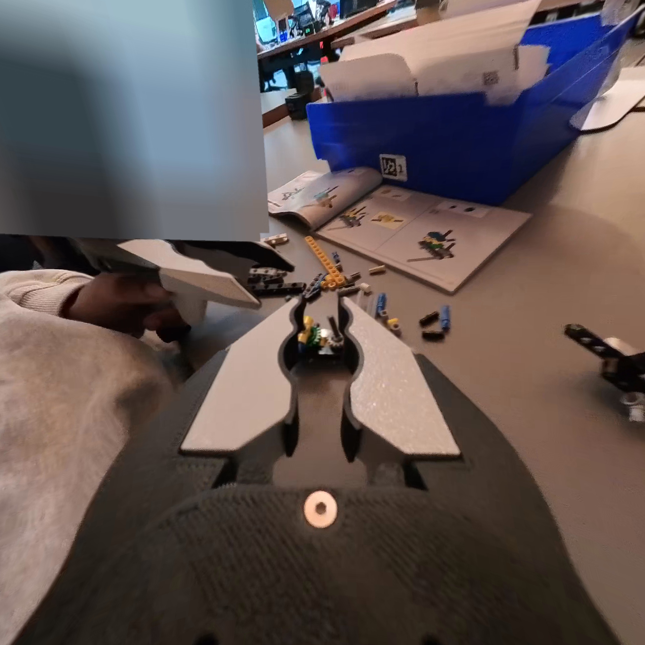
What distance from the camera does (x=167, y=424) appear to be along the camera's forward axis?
0.069 meters

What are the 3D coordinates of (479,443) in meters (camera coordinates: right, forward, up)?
(0.038, 0.065, -0.029)

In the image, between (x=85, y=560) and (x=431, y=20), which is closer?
(x=85, y=560)

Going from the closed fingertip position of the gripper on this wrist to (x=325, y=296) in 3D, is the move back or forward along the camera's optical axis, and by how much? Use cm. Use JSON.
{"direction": "forward", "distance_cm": 11.4}

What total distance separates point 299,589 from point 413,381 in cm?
5.6

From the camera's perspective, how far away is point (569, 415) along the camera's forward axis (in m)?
0.151

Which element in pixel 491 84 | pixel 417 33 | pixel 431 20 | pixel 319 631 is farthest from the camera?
pixel 431 20

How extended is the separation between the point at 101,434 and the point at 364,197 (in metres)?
0.363

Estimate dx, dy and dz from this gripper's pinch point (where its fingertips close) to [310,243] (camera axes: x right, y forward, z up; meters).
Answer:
(-0.014, 0.168, 0.079)

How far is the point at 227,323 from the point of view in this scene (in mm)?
278

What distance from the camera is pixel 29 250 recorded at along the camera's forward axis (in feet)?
3.291

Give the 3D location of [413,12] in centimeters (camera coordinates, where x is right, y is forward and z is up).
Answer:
(57.8, 172.7, 197.9)

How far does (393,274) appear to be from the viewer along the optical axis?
0.858ft

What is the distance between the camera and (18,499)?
0.393ft

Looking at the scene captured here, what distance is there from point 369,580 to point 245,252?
0.702ft

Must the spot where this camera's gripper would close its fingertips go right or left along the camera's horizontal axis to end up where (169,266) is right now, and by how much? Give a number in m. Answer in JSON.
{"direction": "left", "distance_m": 0.097}

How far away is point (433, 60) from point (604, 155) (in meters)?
0.224

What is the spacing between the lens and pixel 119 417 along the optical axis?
0.548ft

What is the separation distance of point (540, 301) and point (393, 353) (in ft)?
0.580

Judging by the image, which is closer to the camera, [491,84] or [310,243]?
[491,84]

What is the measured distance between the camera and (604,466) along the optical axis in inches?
5.25

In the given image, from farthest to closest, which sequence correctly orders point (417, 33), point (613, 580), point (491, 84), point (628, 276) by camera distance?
point (417, 33) → point (491, 84) → point (628, 276) → point (613, 580)

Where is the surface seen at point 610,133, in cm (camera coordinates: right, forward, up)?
(33.9, 31.9, 22.3)

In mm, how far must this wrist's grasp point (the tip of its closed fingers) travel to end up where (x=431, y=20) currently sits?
494

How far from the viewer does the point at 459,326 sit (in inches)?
8.09

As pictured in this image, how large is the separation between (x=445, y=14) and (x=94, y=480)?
23.50 inches

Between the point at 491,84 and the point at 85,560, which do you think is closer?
the point at 85,560
